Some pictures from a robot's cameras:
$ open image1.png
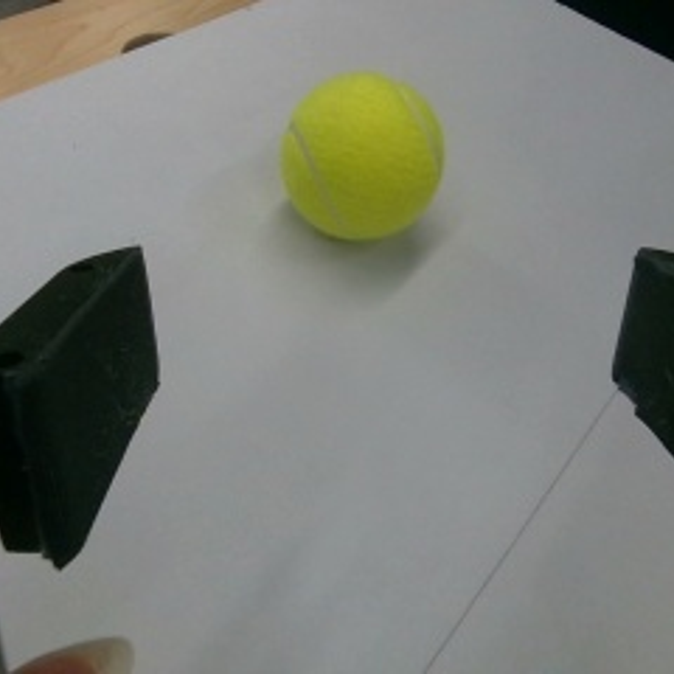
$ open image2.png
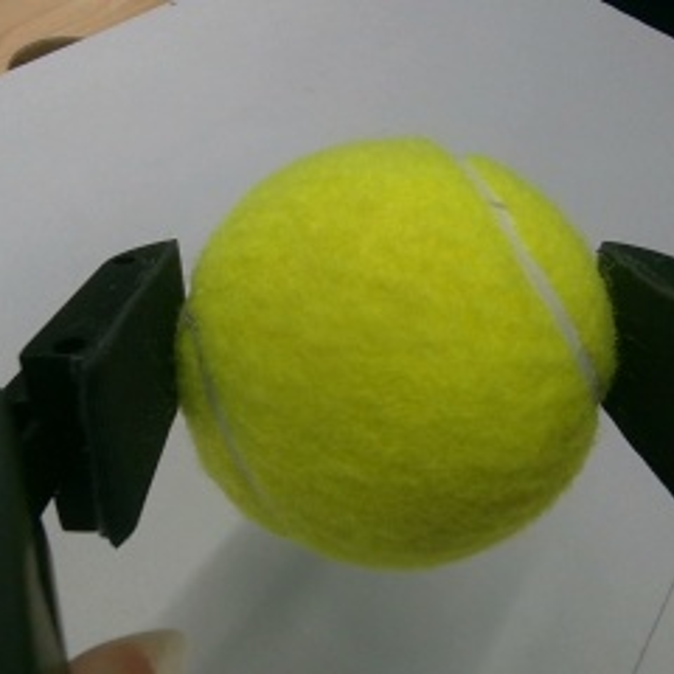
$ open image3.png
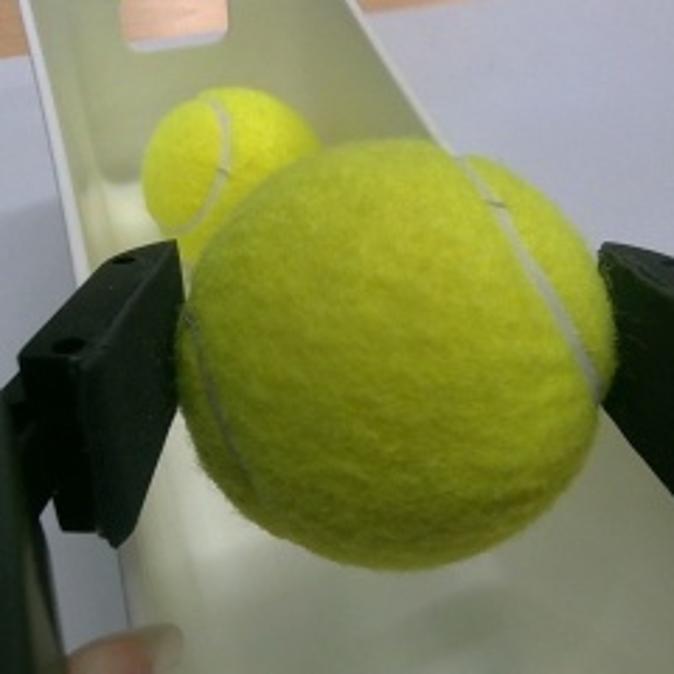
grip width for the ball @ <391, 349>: 6.4 centimeters
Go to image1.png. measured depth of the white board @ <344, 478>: 20.3 centimeters
